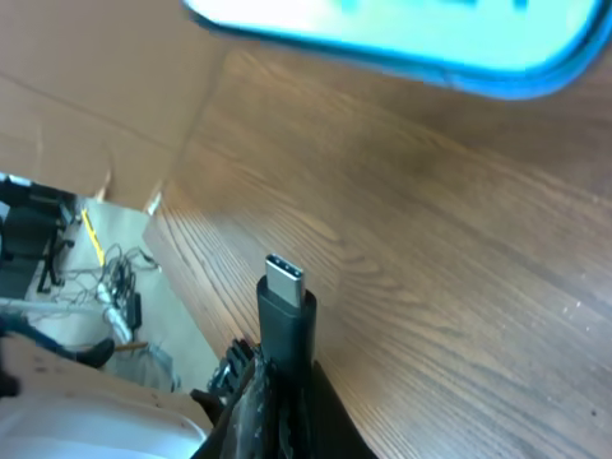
Seen from the camera, the spot at (137, 324) lies at a depth of 244cm.
Seen from the camera, the spot at (241, 147) lies at a depth of 70cm.
Seen from the camera, the connector at (283, 281) lies at a depth of 9cm.
Seen from the camera, the spot at (443, 383) lies at a depth of 40cm.
Seen from the camera, the spot at (56, 166) lies at a depth of 68cm.
Seen from the camera, the spot at (258, 394) lies at a depth of 7cm.
The distance between the lens and the spot at (199, 283) is 70cm.
